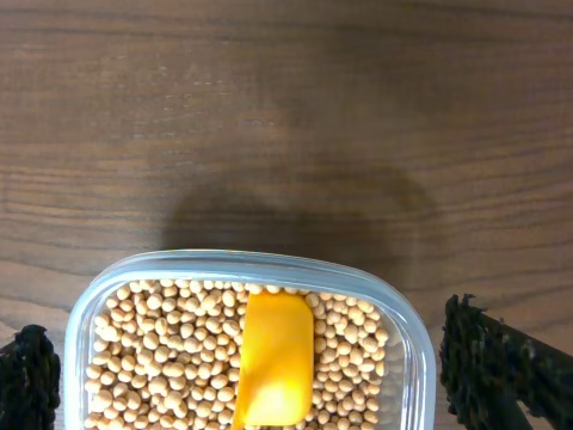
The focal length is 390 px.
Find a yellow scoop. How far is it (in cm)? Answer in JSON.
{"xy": [272, 404], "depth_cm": 16.1}
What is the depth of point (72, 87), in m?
0.238
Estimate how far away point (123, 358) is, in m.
0.178
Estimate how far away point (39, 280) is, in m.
0.250
